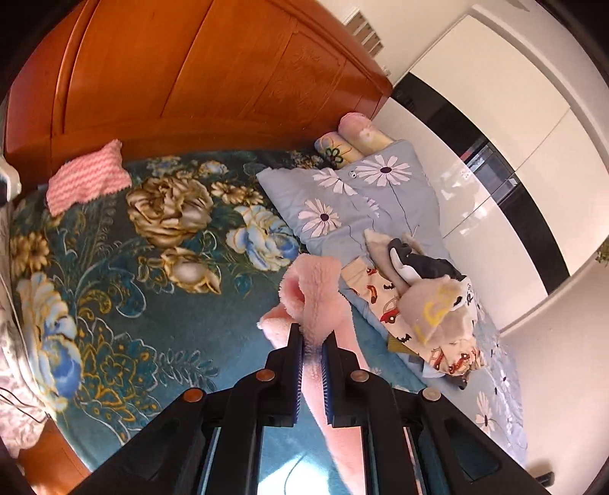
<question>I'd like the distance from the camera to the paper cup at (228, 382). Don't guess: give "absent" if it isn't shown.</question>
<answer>absent</answer>
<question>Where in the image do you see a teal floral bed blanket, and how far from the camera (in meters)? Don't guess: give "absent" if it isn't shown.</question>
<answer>(126, 305), 0.282 m</answer>
